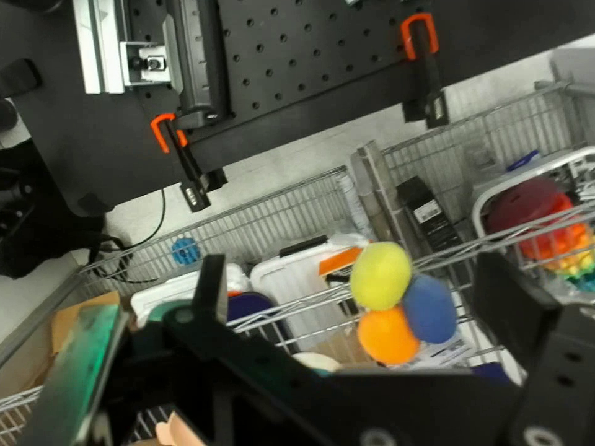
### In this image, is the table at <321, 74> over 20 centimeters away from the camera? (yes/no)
yes

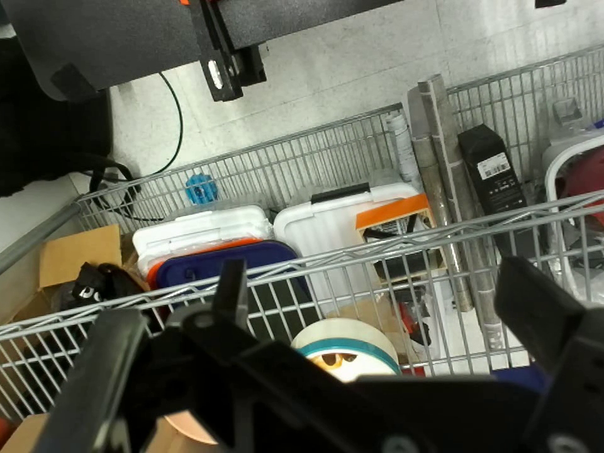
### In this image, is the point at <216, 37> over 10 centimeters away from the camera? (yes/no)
yes

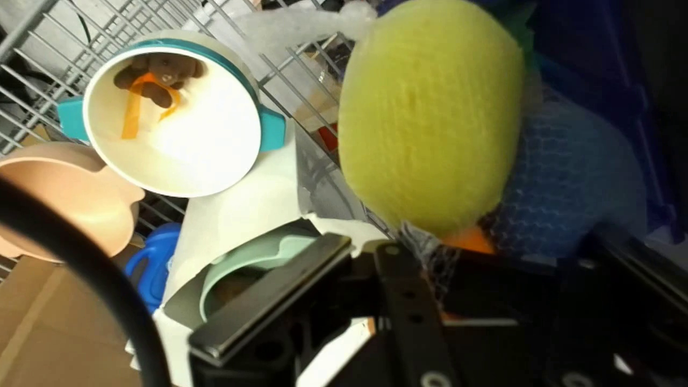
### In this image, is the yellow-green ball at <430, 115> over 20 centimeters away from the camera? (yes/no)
no

